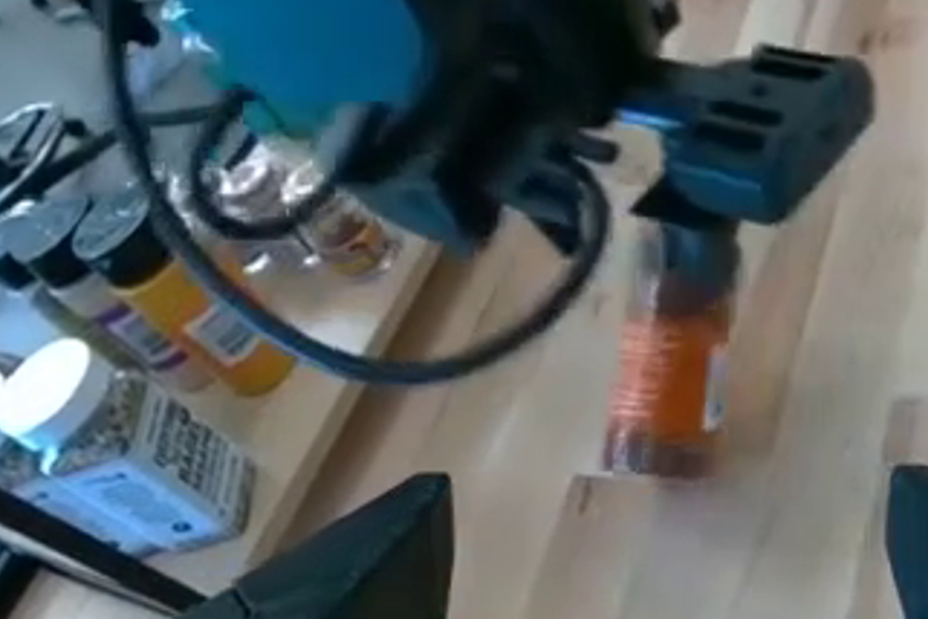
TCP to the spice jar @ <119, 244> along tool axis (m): 0.30
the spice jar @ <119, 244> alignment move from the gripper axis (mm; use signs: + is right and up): (-207, -38)
